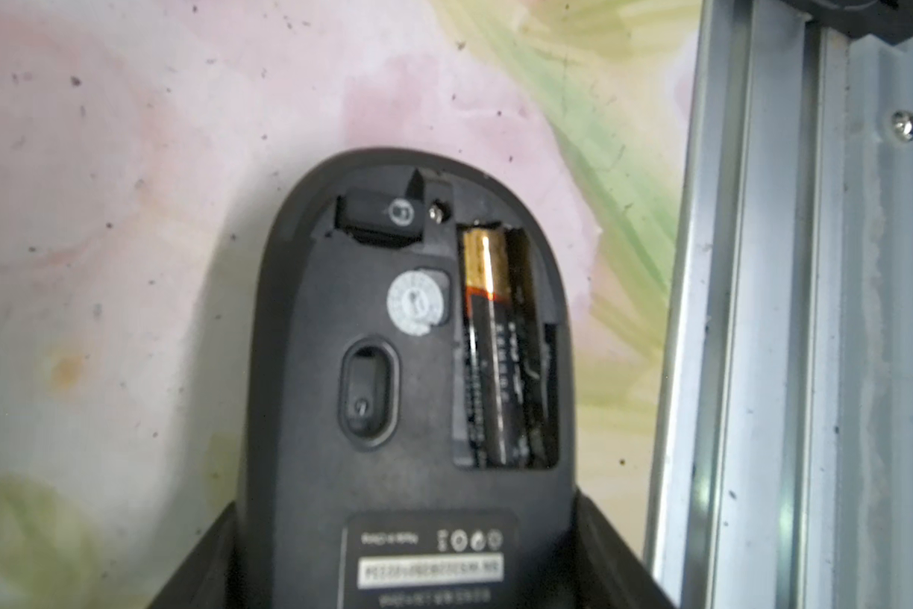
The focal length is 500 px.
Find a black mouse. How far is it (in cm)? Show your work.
Pixel: (397, 398)
Endpoints: (247, 420), (572, 433)
Apparent size = sqrt((572 - 247)**2 + (433 - 420)**2) = 325 px
True size ~ 5.4 cm
Distance = focal length * true size / apparent size = 500 * 5.4 / 325 = 8.3 cm
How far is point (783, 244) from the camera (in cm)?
15.2
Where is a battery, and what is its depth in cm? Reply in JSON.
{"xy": [491, 342], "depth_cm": 8.9}
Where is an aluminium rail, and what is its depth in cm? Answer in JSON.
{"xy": [785, 271], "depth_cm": 15.0}
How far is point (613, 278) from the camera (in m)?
0.13
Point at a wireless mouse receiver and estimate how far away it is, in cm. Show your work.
Pixel: (379, 215)
Endpoints: (335, 211), (423, 226)
Apparent size = sqrt((423 - 335)**2 + (226 - 211)**2) = 89 px
True size ~ 1.6 cm
Distance = focal length * true size / apparent size = 500 * 1.6 / 89 = 9.0 cm
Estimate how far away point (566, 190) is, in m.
0.13
